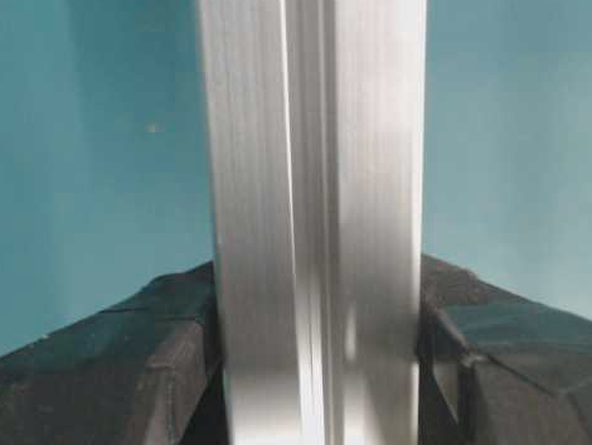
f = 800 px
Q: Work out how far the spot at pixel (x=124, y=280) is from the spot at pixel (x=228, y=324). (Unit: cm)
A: 24.9 centimeters
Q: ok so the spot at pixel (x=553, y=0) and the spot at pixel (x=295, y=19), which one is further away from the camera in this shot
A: the spot at pixel (x=553, y=0)
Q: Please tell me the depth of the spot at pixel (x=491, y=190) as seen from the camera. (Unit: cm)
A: 34.0 centimeters
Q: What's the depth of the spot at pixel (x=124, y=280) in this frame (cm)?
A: 35.7 centimeters
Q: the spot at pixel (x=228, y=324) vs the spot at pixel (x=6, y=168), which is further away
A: the spot at pixel (x=6, y=168)
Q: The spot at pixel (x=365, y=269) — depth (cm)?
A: 11.5 centimeters
